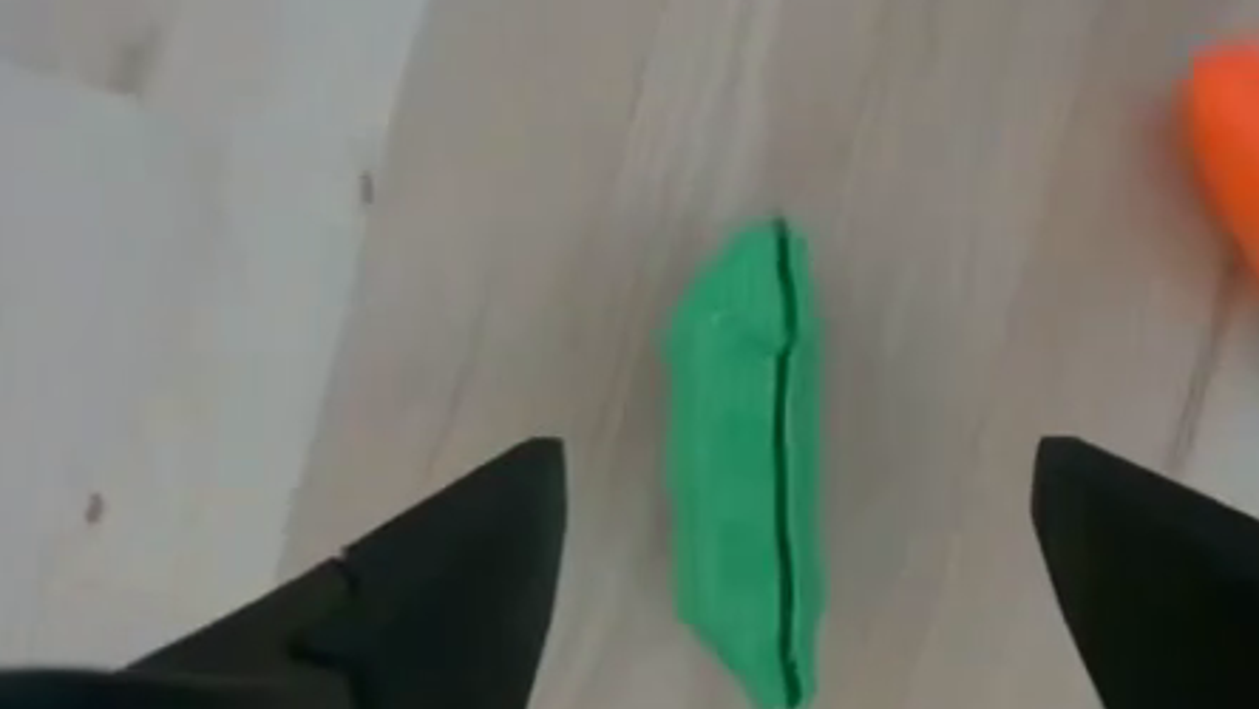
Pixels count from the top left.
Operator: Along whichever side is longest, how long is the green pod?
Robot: 9.5 centimetres
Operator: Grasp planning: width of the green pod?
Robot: 3.1 centimetres
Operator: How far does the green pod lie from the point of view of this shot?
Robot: 18.3 centimetres
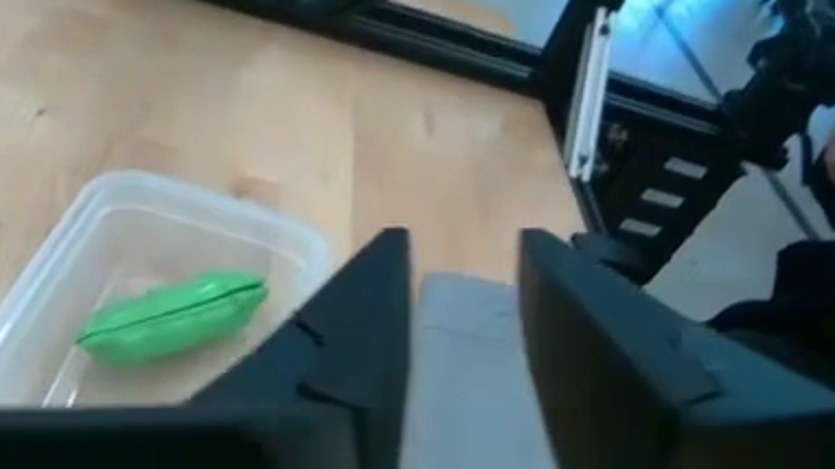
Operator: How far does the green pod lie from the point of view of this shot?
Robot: 32.2 centimetres
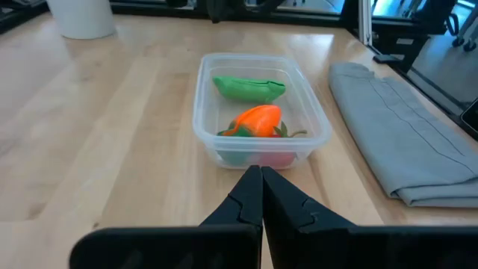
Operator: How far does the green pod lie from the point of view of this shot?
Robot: 30.7 centimetres
